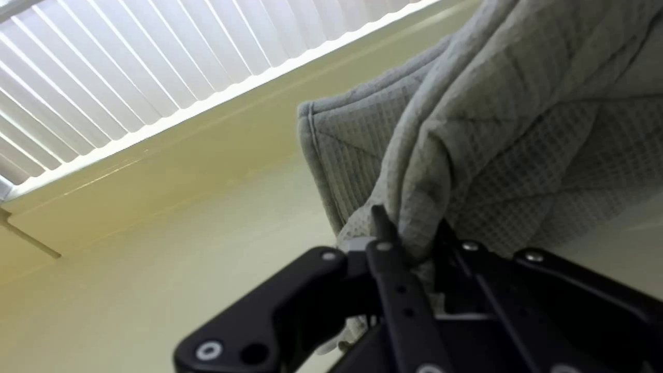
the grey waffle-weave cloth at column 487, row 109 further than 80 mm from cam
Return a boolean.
true
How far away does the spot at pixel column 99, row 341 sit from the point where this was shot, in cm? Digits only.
35.9
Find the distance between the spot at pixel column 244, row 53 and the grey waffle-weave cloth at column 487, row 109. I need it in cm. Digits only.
29.2
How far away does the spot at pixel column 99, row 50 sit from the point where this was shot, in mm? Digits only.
343
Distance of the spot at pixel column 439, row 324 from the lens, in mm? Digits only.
90
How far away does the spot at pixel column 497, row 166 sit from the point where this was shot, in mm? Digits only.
152
